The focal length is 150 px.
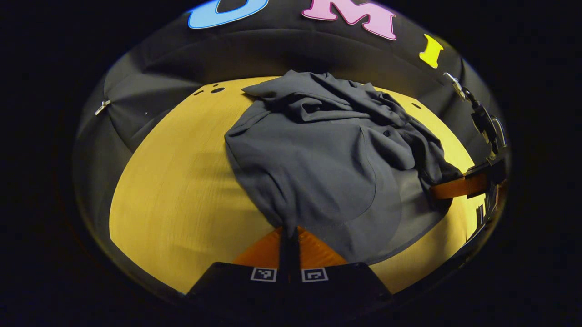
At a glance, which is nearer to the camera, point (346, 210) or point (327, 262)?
point (327, 262)

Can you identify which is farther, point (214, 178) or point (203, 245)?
point (214, 178)

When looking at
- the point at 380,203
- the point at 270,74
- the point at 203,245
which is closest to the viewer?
the point at 203,245

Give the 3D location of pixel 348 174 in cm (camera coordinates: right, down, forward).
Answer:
(7.6, 1.1, 18.0)

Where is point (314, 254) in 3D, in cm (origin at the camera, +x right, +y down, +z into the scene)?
(1.8, 7.3, 8.8)

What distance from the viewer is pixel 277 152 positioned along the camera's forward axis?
0.207 metres

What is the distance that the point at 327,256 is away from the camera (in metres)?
0.085

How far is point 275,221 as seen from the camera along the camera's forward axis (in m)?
0.147

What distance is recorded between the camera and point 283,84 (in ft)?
0.828

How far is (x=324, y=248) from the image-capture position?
97mm

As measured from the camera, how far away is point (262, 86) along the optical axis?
278 millimetres

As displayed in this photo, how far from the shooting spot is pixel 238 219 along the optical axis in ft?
0.487

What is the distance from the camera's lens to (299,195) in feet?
0.535

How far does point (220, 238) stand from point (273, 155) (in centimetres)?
14.2

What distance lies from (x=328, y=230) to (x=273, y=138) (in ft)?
0.567

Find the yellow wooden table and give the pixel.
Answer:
[182, 190]

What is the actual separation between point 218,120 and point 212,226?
0.820 feet

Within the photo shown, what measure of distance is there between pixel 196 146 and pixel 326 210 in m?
0.248

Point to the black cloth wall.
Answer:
[254, 50]
